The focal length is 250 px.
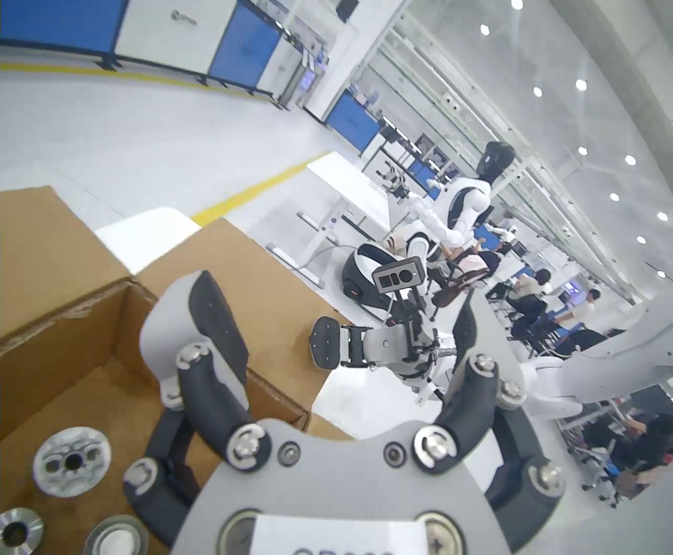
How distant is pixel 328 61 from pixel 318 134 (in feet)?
4.882

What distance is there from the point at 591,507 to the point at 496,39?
752.9cm

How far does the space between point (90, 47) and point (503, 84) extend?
6558 mm

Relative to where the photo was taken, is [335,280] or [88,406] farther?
[335,280]

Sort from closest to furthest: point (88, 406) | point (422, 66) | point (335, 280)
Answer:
point (88, 406), point (335, 280), point (422, 66)

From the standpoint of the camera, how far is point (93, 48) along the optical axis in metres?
1.762

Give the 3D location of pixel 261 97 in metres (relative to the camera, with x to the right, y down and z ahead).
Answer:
(-1.495, -3.311, 4.466)

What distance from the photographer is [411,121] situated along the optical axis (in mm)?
5715

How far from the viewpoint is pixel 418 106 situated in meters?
5.560

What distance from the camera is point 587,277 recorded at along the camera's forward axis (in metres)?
4.700

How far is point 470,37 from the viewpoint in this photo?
4.709m

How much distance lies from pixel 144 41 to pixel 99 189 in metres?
2.066

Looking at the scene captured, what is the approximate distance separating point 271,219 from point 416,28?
591.5cm

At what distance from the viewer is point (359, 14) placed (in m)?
4.376

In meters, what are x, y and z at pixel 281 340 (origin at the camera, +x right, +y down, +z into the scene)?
(-0.067, 0.069, 0.274)

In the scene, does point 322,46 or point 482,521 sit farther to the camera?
point 322,46

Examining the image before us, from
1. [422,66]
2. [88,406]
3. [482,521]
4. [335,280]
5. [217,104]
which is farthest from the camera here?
[422,66]

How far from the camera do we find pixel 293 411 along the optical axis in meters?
0.251

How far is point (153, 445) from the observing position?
0.068 meters

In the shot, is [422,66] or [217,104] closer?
[217,104]

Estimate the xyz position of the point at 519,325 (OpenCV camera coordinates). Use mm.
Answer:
(2879, 778, 4013)

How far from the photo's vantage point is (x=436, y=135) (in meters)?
5.741

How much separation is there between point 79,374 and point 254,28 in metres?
4.390
